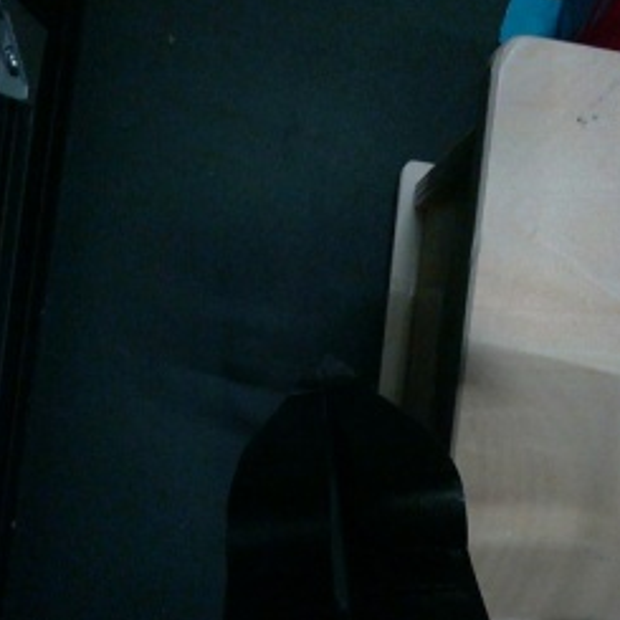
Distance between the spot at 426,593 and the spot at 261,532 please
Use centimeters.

My estimate is 2.9 centimeters.

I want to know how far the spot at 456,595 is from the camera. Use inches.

I'd say 2.6 inches.

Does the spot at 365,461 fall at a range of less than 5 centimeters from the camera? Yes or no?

no

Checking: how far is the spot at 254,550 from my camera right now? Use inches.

Somewhere near 2.8 inches.

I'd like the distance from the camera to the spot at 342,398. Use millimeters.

The camera is 110 millimeters from the spot at 342,398.

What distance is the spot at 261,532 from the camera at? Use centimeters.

The spot at 261,532 sits about 7.0 centimeters away.

